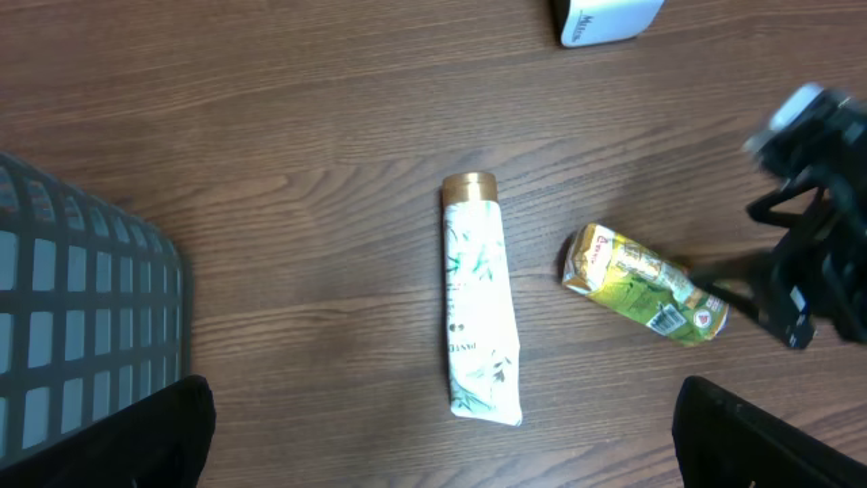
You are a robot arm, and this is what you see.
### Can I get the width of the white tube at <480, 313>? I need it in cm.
Probably around 5.3 cm.

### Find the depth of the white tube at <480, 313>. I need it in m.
Its depth is about 0.356 m.

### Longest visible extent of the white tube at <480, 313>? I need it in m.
My estimate is 0.202 m.

